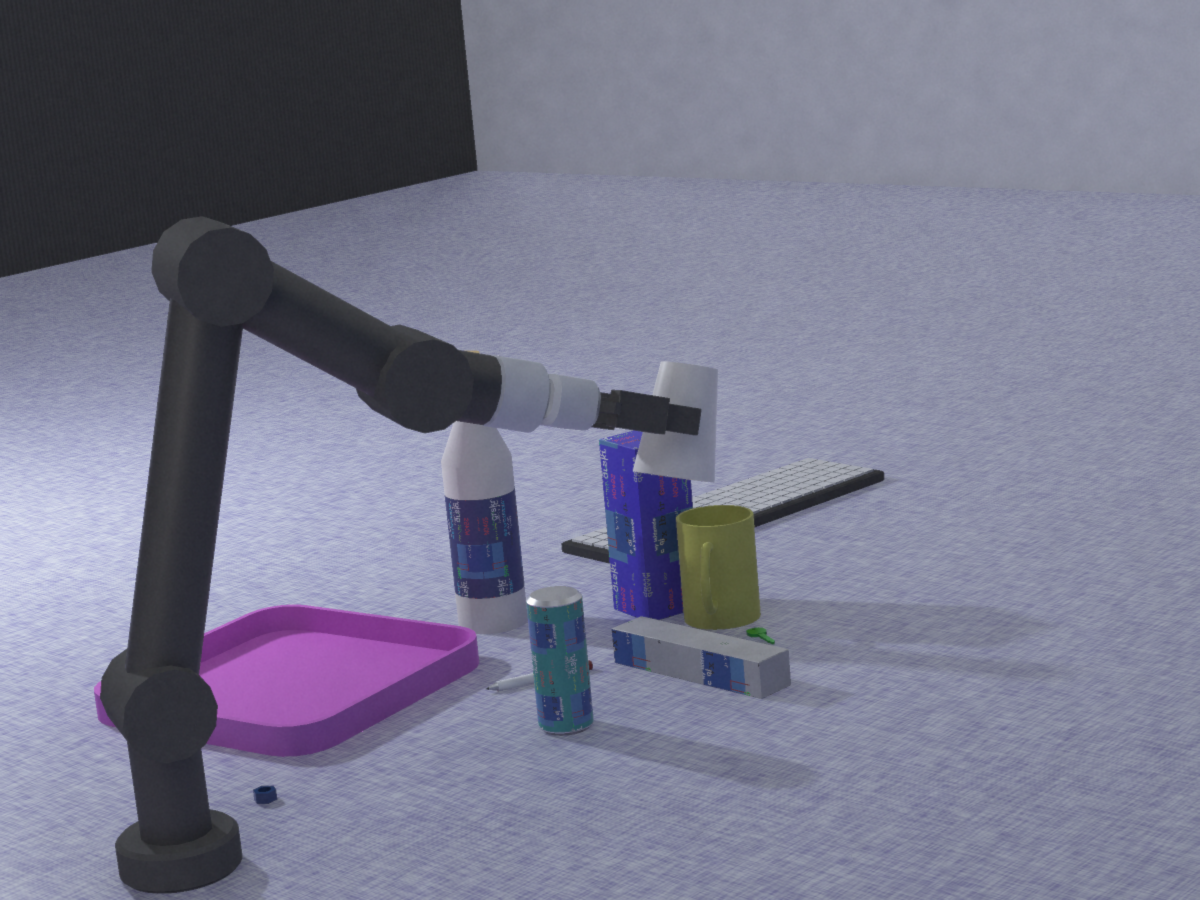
**What is the Euclidean distance between the tray located at x=320, y=674 and the box located at x=702, y=657? No need to be exact.**
roughly 0.4 m

**For a 0.1 m opening, is the box located at x=702, y=657 narrow enough?**
yes

**Confirm or deny: the can located at x=560, y=660 is wider than 0.1 m.**
no

